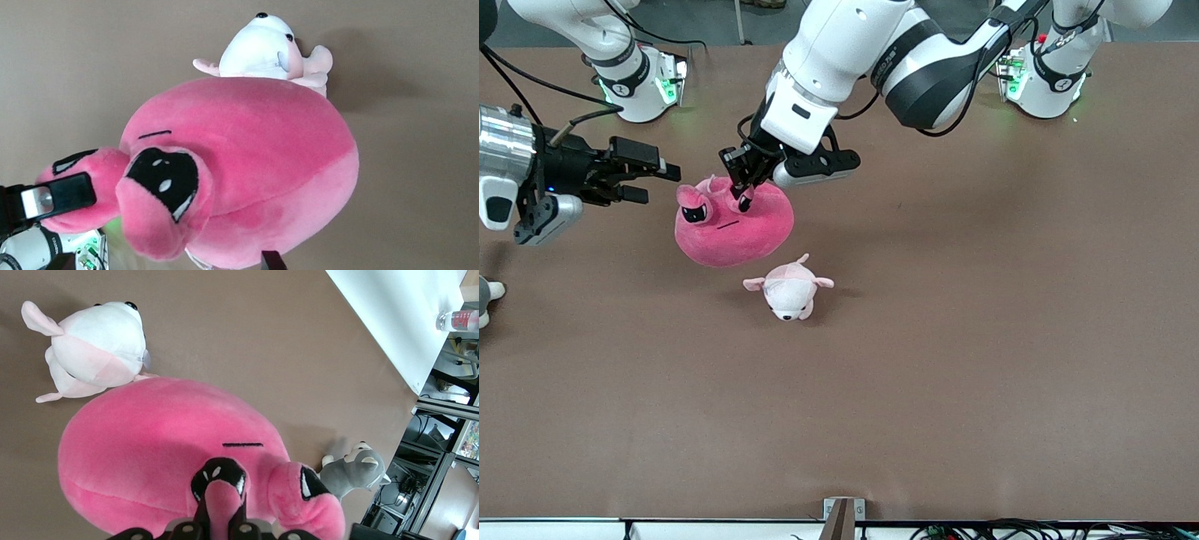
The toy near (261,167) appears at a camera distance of 18 centimeters.
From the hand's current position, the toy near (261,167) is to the right.
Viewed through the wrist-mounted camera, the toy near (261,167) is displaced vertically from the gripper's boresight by 4 centimeters up.
